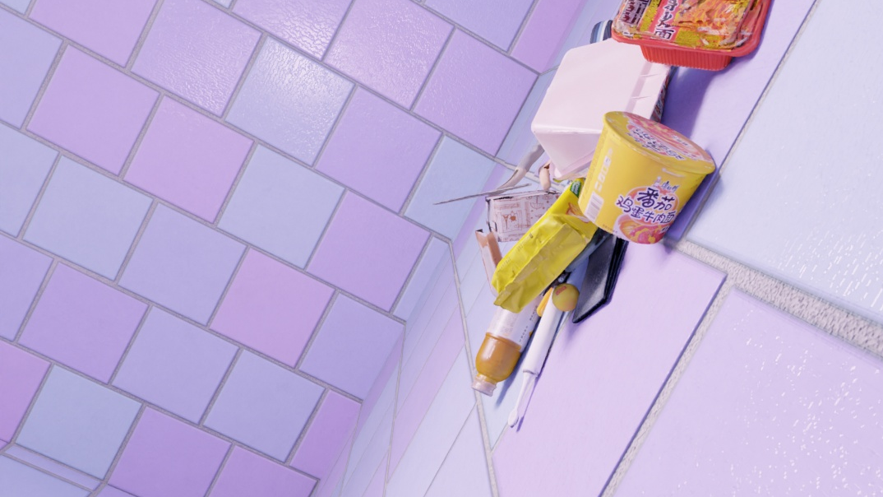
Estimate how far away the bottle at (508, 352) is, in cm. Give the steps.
Endpoints: (537, 296), (491, 395)
Physical span ≈ 17.6 cm
Span in pixels = √((537 - 491)² + (395 - 296)²) = 109 px
Focal length ≈ 750 px
Depth = focal length × physical span / span in pixels = 750 × 17.6 / 109 = 121.1 cm
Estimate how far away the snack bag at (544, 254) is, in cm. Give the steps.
Endpoints: (583, 179), (496, 305)
Physical span ≈ 21.8 cm
Span in pixels = √((583 - 496)² + (305 - 179)²) = 153 px
Depth = focal length × physical span / span in pixels = 750 × 21.8 / 153 = 106.9 cm
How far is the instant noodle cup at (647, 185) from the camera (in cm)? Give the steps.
Endpoints: (602, 118), (715, 167)
Physical span ≈ 14.2 cm
Span in pixels = √((715 - 602)² + (167 - 118)²) = 123 px
Depth = focal length × physical span / span in pixels = 750 × 14.2 / 123 = 86.6 cm
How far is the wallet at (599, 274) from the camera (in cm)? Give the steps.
Endpoints: (608, 235), (582, 321)
Physical span ≈ 12.1 cm
Span in pixels = √((608 - 582)² + (321 - 235)²) = 90 px
Depth = focal length × physical span / span in pixels = 750 × 12.1 / 90 = 100.8 cm
